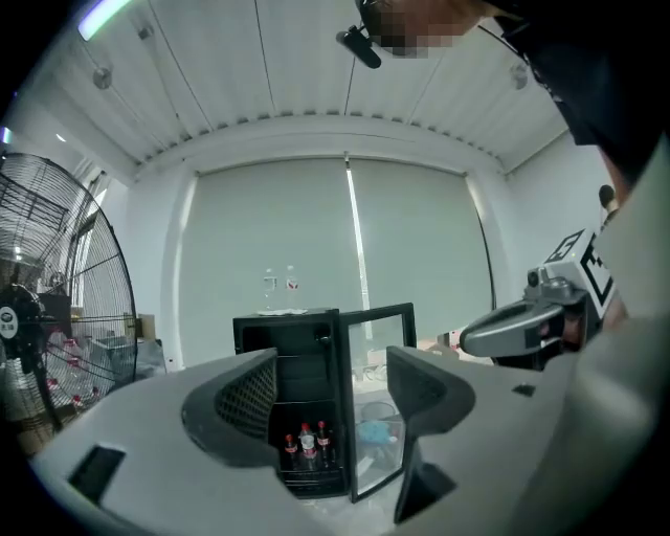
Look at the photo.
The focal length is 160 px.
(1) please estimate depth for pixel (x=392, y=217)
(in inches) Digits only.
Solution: 59.0
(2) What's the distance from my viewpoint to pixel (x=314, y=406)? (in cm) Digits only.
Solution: 55.0
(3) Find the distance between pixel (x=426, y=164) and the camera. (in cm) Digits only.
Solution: 165.1
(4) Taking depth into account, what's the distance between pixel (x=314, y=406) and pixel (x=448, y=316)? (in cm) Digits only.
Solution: 151.8
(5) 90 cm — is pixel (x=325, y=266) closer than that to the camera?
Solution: no
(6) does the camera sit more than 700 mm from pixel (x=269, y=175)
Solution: yes
